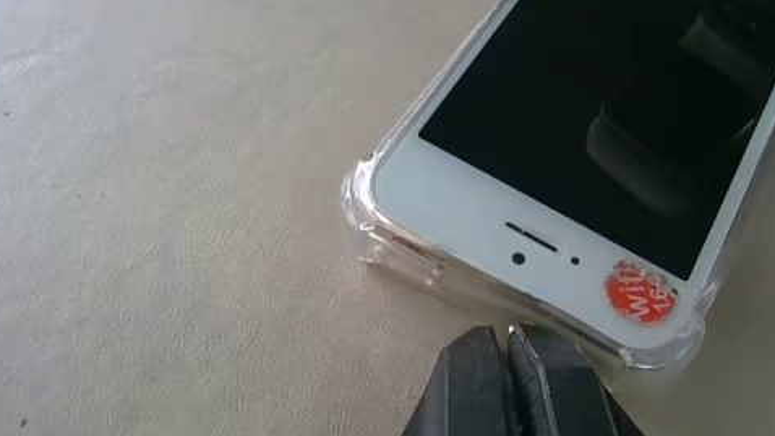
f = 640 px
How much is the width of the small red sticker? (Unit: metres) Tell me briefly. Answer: The small red sticker is approximately 0.012 meters in width.
